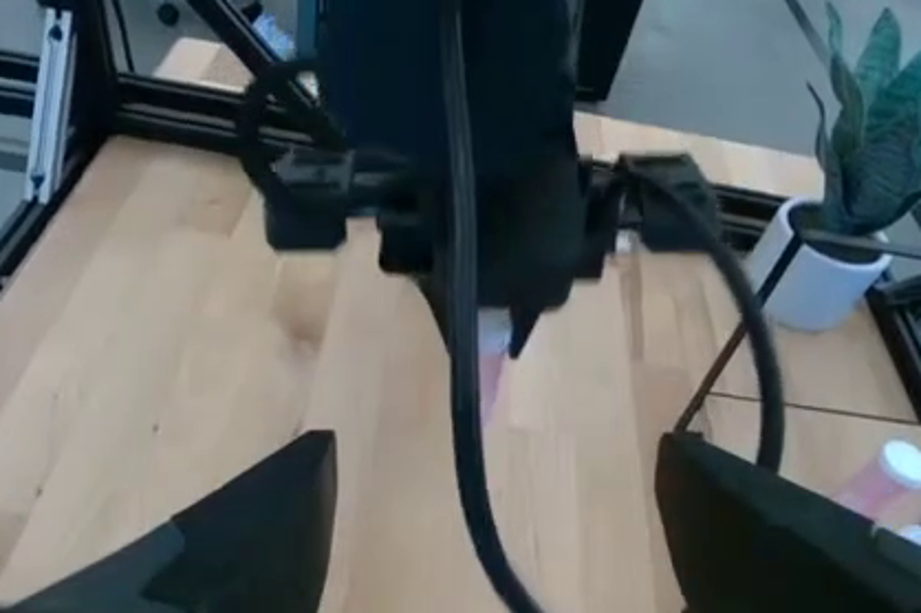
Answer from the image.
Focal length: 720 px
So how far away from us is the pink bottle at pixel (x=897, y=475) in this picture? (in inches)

15.7in.

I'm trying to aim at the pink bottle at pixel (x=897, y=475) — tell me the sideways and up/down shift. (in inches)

Right by 9.9in / down by 5.9in.

